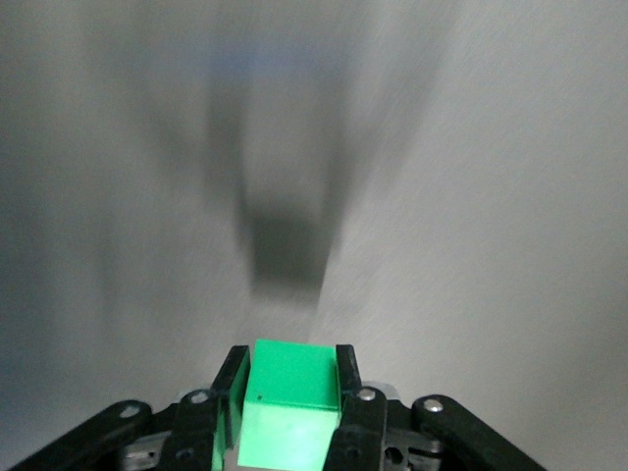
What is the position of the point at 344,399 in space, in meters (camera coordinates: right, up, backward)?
(0.009, -0.051, -0.121)

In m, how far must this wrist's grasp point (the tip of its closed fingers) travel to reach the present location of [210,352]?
0.082

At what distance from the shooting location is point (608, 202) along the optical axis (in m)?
0.177

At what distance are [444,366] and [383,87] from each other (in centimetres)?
16.2

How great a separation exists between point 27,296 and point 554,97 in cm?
28.3

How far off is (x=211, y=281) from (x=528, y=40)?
0.593ft

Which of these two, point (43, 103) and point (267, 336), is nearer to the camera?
point (43, 103)

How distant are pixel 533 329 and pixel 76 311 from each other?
0.259m

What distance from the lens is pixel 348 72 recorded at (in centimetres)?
15.5

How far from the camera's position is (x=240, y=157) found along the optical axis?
0.173 m

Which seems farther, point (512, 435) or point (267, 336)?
point (512, 435)

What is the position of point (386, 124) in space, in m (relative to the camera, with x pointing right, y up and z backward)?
(0.030, 0.050, -0.164)

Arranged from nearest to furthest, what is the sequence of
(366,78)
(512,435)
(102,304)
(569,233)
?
(366,78), (569,233), (102,304), (512,435)

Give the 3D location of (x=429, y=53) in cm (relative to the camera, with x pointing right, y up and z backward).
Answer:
(4.5, 7.5, -15.1)

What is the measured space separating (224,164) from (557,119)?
0.147 m

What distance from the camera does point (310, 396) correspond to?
0.435 feet

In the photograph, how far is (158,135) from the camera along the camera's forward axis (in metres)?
0.169

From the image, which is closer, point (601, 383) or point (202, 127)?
point (202, 127)

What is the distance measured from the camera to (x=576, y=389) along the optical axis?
23.1 cm

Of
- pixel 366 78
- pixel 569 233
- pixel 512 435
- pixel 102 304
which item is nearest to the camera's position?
pixel 366 78

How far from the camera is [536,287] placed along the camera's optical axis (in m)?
0.199

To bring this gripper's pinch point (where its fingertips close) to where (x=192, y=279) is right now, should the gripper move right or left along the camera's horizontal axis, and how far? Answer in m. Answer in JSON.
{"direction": "left", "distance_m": 0.056}

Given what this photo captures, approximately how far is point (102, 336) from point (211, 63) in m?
0.168

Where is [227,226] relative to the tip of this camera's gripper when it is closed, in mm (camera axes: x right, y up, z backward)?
(-34, 69, -24)

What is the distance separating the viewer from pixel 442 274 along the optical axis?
0.197 m

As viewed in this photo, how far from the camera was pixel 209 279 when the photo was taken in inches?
7.99

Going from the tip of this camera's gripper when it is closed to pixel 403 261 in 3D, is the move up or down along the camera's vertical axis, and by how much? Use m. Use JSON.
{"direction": "up", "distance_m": 0.051}
